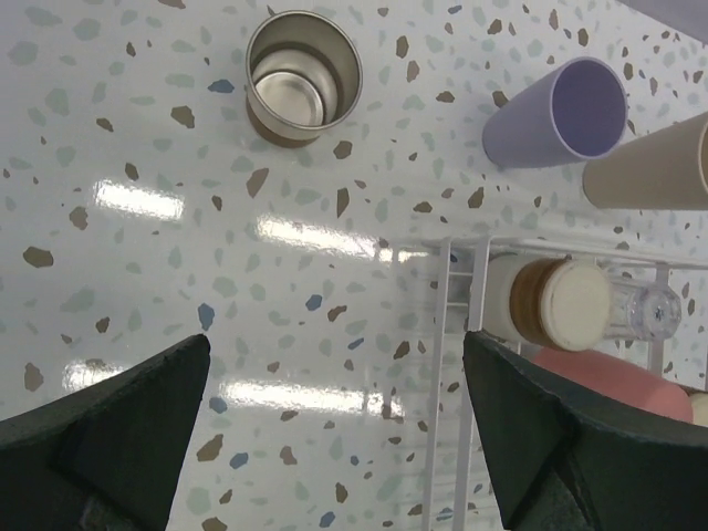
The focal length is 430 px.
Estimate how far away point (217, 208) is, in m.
0.345
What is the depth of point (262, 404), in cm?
36.2
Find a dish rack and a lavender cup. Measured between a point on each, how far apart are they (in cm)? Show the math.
Dish rack: at (462, 259), depth ~ 41.8 cm
Lavender cup: at (569, 118), depth ~ 37.8 cm
Offset across the image ~ 15.0 cm
Depth offset = 41.8 - 37.8 = 4.0 cm
Straight-line distance = sqrt(offset across the image**2 + depth offset**2) = sqrt(15.0**2 + 4.0**2) = 15.5 cm
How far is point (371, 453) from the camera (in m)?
0.395
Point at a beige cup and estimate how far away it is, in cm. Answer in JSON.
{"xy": [657, 172], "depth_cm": 37.3}
